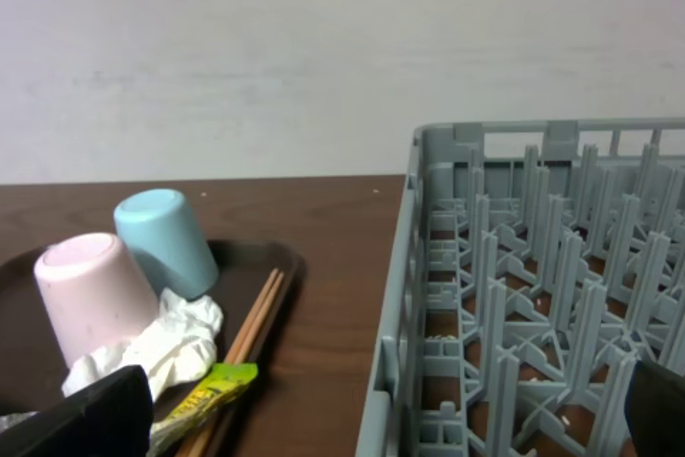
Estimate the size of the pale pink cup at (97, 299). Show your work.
True size ≈ 8.0 cm
Edges: (70, 239), (116, 341)
Size in pixels = √((116 − 70)² + (341 − 239)²) = 112 px
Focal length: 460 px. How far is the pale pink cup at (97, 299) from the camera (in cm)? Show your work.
Depth = focal length × true size ÷ size in pixels = 460 × 8.0 ÷ 112 = 32.9 cm
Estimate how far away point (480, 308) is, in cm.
33.2
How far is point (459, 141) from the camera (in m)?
0.47
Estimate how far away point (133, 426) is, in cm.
8.1
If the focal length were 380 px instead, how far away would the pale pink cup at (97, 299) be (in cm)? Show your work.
Depth = focal length × true size ÷ size in pixels = 380 × 8.0 ÷ 112 = 27.1 cm
